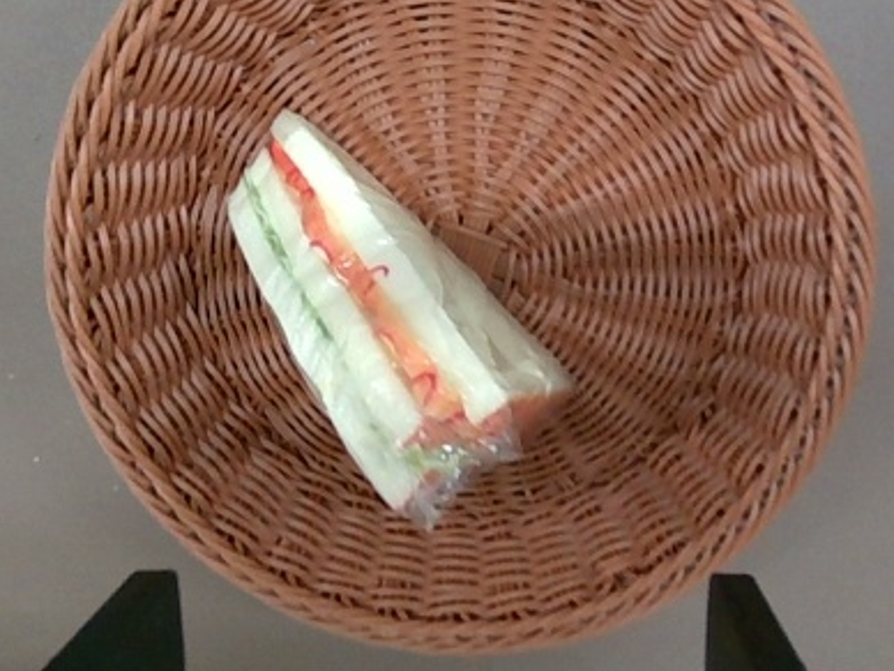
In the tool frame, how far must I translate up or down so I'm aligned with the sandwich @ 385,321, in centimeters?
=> Move 2.7 cm up.
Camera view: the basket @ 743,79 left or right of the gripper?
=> I'd say right.
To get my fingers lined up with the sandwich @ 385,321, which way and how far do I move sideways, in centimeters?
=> That's 2.7 cm left.
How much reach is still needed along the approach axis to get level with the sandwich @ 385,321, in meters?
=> About 0.114 m, forward only.
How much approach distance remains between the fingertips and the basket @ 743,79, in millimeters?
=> Close to 170 mm.
